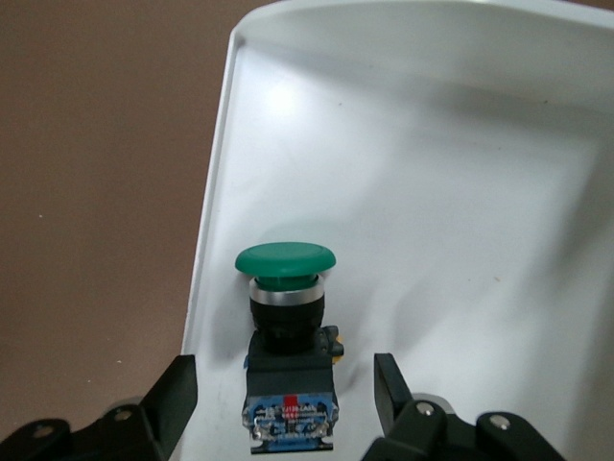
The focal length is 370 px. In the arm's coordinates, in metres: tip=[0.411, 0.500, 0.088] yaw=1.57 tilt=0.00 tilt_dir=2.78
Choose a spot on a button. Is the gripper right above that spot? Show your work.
Button: at (286, 331)
Where the gripper would land: (284, 367)
Gap right in the image ≈ 0.003 m
Gap up in the image ≈ 0.027 m
Image right, in the arm's axes = (cos(yaw), sin(yaw)) = (cos(1.57), sin(1.57)) = (0.001, 1.000)
Image up, in the arm's axes = (-sin(yaw), cos(yaw)) = (-1.000, 0.001)
Move = gap right × image right + gap up × image up = 0.003 × (0.001, 1.000) + 0.027 × (-1.000, 0.001) = (-0.027, 0.003) m
New position = tip + move = (0.411, 0.500) + (-0.027, 0.003) = (0.384, 0.503) m
Length of the move = √((-0.027)² + 0.003²) = 0.027 m
Lined up (within 0.02 m)? 0.027 ≥ 0.02, so no
